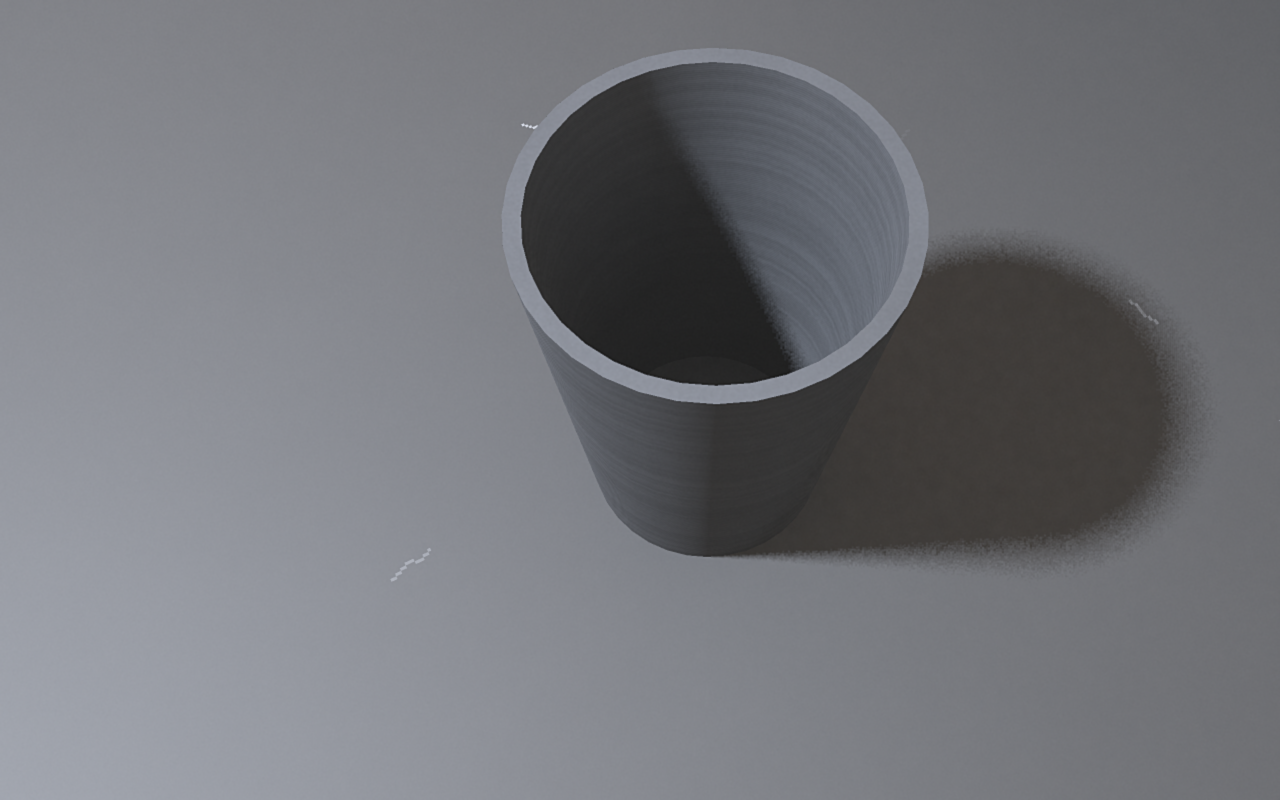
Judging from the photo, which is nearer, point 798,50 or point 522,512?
point 522,512

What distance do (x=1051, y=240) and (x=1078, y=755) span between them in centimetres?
11.5

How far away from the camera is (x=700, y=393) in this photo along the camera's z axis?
0.727 feet

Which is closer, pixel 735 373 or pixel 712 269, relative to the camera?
pixel 712 269

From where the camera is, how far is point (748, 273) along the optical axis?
293 millimetres

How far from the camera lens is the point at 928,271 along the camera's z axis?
0.331m

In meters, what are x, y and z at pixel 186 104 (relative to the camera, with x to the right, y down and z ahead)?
(-0.108, -0.070, 0.358)

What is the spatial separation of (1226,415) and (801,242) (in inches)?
4.10

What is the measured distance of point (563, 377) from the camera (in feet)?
0.792

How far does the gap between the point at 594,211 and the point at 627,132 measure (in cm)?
1.6

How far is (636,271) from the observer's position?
0.947ft

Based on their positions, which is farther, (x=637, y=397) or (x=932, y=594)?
(x=932, y=594)

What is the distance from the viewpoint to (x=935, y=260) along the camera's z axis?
33.3cm

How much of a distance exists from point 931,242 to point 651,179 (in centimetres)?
9.0

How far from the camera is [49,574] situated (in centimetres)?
30.4

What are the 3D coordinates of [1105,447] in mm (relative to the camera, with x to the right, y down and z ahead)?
(96, 10, 311)

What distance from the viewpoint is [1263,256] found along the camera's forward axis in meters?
0.331
